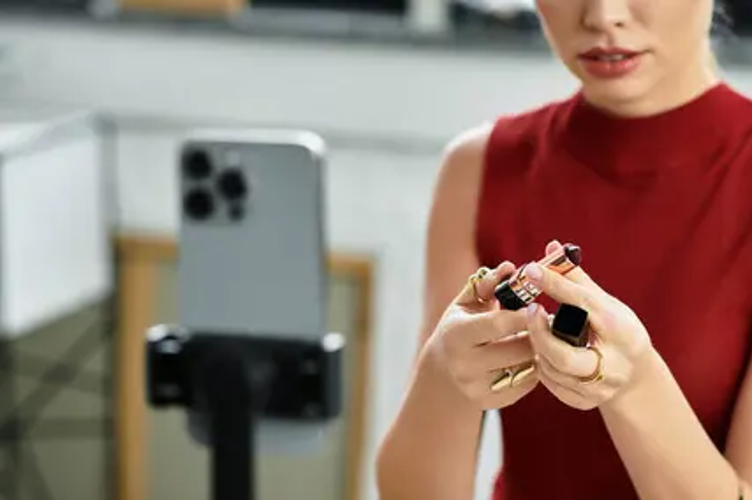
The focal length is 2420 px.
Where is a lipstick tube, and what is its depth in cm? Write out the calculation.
Position in the image: (525, 287)
Edge pixels: (499, 303), (578, 249)
Apparent size = √((578 − 499)² + (303 − 249)²) = 96 px
True size ≈ 7.1 cm
Depth = focal length × true size ÷ apparent size = 2420 × 7.1 ÷ 96 = 179.0 cm
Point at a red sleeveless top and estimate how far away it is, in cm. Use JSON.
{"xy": [656, 261], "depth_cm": 214.9}
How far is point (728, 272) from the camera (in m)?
2.13
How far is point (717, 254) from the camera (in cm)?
214.0
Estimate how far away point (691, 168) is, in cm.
216.0
